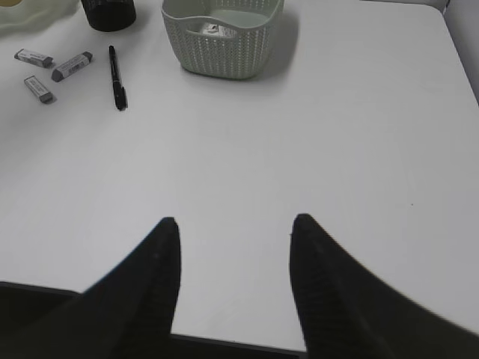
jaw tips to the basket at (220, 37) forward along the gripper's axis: 380mm
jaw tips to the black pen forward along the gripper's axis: 393mm
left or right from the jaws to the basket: left
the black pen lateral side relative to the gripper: left
